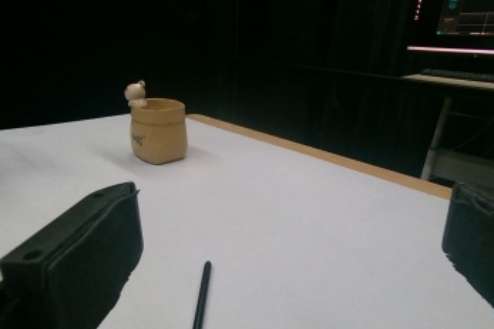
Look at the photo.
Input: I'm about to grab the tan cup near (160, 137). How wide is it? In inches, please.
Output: About 2.9 inches.
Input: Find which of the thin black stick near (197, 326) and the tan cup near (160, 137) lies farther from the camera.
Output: the tan cup
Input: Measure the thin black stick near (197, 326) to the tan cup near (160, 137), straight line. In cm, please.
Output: It's about 28.3 centimetres.
